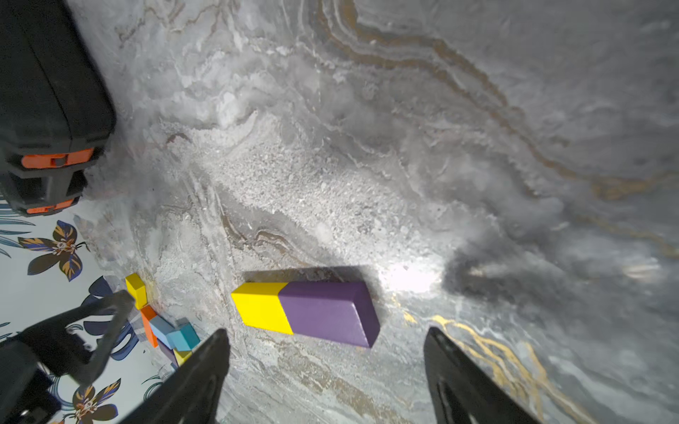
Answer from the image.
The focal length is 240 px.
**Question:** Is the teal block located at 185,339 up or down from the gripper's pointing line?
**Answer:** For pointing at the teal block located at 185,339, the required vertical shift in the gripper's frame is down.

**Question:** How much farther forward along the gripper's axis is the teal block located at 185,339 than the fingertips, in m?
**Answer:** Close to 0.145 m.

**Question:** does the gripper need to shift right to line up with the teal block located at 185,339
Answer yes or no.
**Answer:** No.

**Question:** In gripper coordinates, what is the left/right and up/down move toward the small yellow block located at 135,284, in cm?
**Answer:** The in-plane displacement from the gripper axis to the small yellow block located at 135,284 amounts to 31.0 cm left and 18.5 cm down.

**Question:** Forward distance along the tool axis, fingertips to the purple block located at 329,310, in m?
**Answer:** 0.033 m or so.

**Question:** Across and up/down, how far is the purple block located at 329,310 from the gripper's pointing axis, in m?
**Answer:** To line the gripper up with the purple block located at 329,310 in its own frame, it should move 0.001 m left and 0.020 m down.

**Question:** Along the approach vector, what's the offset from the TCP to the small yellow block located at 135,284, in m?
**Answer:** About 0.222 m.

